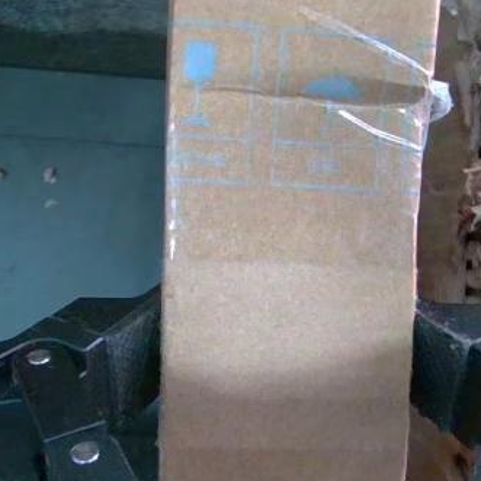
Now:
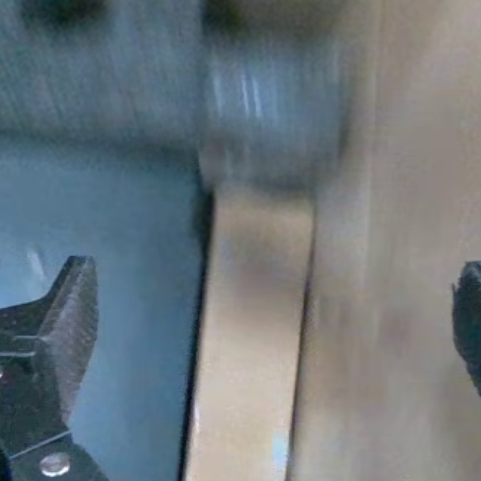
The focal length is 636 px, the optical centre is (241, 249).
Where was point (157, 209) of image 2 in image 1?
[150, 125]
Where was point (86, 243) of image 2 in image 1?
[91, 155]
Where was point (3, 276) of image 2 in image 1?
[20, 189]
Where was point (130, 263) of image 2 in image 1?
[128, 173]
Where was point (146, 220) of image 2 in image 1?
[140, 134]
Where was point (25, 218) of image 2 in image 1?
[36, 138]
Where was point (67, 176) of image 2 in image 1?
[70, 99]
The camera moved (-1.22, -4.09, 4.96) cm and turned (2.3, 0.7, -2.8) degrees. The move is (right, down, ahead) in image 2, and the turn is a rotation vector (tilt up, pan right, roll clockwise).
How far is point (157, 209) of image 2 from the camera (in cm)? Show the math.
Match in image 1: (150, 125)
Lens distortion: small
Corrected for the turn = (150, 125) rotated by (-2.3, -0.7, 2.8) degrees = (148, 147)
Disparity in y = 147 - 209 = -62 px
Pixels from centre = 147 - 249 = -102 px
Depth = (focal length * move down - pixels from centre * move ahead) / disparity = (636 * (-4.09) - (-102) * 4.96) / (-62) = (-2601.24 - (-505.92)) / (-62) = -2095.32 / (-62) = 33.8 cm
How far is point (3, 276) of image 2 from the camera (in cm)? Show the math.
Match in image 1: (20, 189)
Lens distortion: small
Corrected for the turn = (20, 189) rotated by (-2.3, -0.7, 2.8) degrees = (15, 204)
Disparity in y = 204 - 276 = -72 px
Pixels from centre = 204 - 249 = -45 px
Depth = (focal length * move down - pixels from centre * move ahead) / disparity = (636 * (-4.09) - (-45) * 4.96) / (-72) = (-2601.24 - (-223.2)) / (-72) = -2378.04 / (-72) = 33.0 cm
